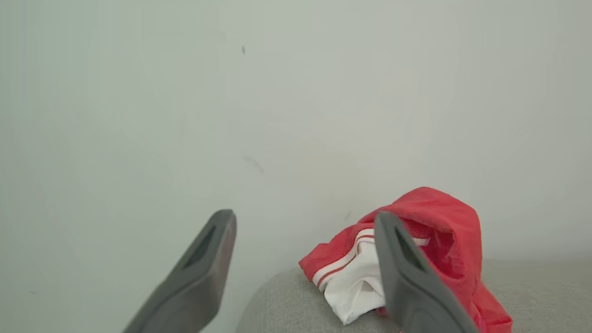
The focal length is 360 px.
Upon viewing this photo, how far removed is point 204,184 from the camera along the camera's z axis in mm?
546

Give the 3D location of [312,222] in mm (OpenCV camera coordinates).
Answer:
(25, 95, 584)

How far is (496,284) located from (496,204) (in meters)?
0.26

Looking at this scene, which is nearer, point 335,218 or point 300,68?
point 300,68

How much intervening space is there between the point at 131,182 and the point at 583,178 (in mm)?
785

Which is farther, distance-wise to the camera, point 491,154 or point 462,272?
point 491,154

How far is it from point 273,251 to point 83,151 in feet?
1.06

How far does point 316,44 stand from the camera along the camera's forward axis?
0.51m

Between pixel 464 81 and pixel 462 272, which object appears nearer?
pixel 462 272

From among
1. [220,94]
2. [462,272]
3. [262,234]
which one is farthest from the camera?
[262,234]

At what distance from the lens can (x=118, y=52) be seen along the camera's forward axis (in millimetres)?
483

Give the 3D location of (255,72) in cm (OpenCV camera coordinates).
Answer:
(-5.9, -13.1, 50.9)

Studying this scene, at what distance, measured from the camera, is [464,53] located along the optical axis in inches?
20.97

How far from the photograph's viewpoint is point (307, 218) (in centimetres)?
58.1

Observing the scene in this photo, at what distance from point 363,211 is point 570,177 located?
1.298ft

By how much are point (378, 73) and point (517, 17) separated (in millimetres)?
228

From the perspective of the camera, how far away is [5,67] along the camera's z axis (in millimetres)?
472

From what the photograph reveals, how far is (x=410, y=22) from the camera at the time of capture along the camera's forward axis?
0.51m

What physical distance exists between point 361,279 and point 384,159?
0.28 meters

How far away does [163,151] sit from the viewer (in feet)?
1.72

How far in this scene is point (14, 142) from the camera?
49.8cm

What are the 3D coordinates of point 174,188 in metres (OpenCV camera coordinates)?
(-0.188, 0.034, 0.542)

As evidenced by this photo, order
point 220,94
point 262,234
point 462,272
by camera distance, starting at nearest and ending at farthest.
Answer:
1. point 462,272
2. point 220,94
3. point 262,234
